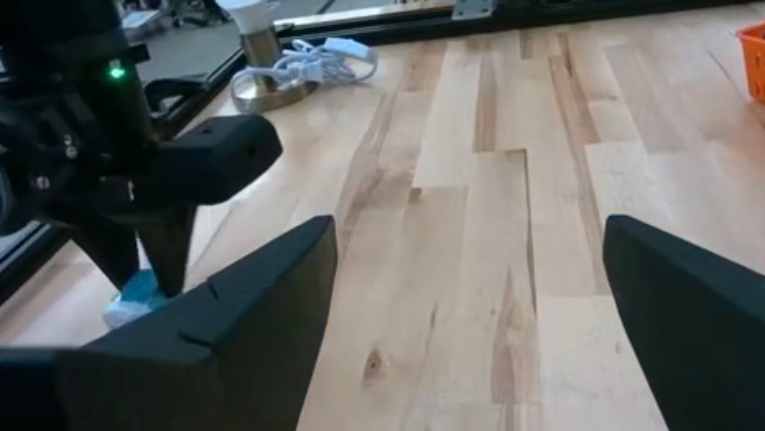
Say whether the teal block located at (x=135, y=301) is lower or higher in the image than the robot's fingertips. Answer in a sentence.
The teal block located at (x=135, y=301) is lower in the image.
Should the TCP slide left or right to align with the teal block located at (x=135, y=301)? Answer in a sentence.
To line up with the teal block located at (x=135, y=301), the gripper must shift left.
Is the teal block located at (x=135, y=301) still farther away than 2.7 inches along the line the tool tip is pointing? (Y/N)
Y
